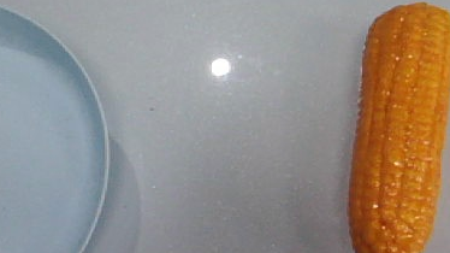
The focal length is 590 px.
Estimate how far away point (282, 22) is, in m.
0.346
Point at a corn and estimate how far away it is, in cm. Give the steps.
Location: (408, 60)
Opposite edges: (356, 130), (443, 141)
Apparent span = sqrt((443 - 356)**2 + (141 - 130)**2) = 88 px
Actual span ~ 3.9 cm
Distance = focal length * actual span / apparent span = 590 * 3.9 / 88 = 26.1 cm
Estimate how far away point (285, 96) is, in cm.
32.7
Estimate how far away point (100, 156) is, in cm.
32.7
